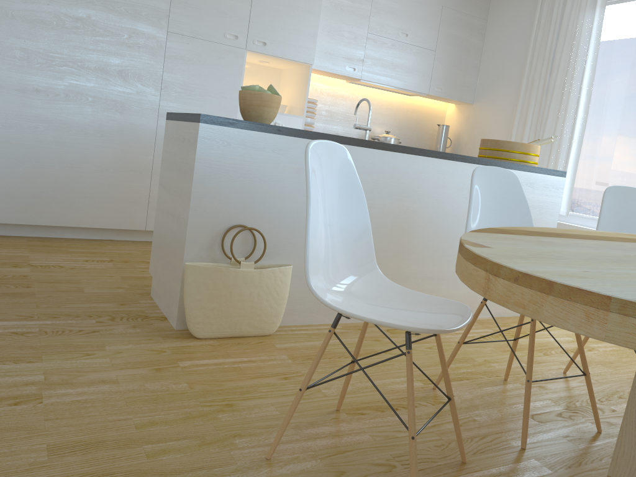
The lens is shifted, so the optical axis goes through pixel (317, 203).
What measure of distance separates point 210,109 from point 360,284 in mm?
2811

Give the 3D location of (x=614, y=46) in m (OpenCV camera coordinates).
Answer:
(2.42, -1.28, 4.48)

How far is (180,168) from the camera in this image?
8.33ft

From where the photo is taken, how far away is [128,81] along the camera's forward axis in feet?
12.7

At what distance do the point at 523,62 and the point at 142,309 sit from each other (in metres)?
4.17

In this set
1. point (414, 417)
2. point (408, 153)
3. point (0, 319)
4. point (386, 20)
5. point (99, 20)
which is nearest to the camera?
point (414, 417)

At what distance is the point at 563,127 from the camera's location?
4.61 meters

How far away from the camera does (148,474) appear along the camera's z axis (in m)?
1.39

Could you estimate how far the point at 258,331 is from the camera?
246 cm

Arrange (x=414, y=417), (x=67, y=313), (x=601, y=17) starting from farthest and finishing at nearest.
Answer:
(x=601, y=17) → (x=67, y=313) → (x=414, y=417)

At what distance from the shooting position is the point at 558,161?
15.2 ft

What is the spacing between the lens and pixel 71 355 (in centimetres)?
201

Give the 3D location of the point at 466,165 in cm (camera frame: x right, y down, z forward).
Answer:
(84, -22, 309)

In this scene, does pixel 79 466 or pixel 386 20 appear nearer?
pixel 79 466

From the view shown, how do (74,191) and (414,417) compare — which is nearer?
(414,417)

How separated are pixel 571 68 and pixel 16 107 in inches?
167

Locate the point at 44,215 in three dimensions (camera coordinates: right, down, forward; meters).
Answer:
(-1.86, 0.08, 3.73)

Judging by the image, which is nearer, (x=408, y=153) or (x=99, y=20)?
(x=408, y=153)

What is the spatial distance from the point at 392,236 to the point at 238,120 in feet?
3.44

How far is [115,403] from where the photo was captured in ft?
5.63

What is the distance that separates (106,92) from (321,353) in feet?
9.73

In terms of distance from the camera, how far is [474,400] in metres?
2.11

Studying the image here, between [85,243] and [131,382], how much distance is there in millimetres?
2214
